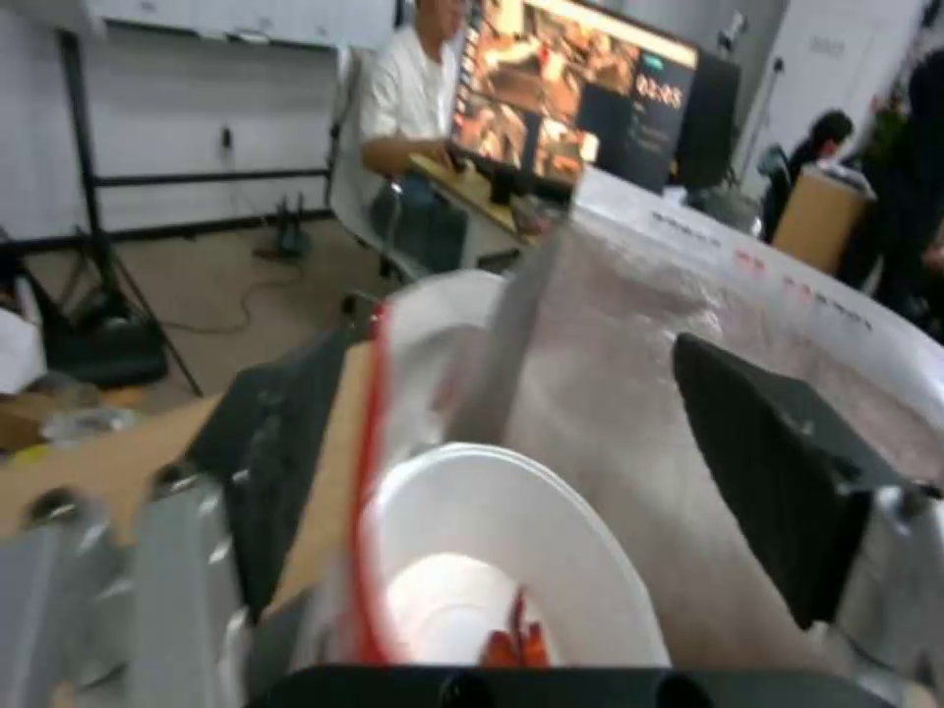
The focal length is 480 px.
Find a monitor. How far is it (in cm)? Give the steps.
Pixel: (568, 85)
Opposite edges: (459, 67), (682, 123)
Apparent size = sqrt((682 - 459)^2 + (123 - 67)^2) = 230 px
Physical size: about 62.0 cm
Distance from the camera = focal length * physical size / apparent size = 480 * 62.0 / 230 = 129.4 cm
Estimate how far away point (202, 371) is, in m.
1.973
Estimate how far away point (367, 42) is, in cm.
287.3
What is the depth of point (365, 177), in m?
1.928
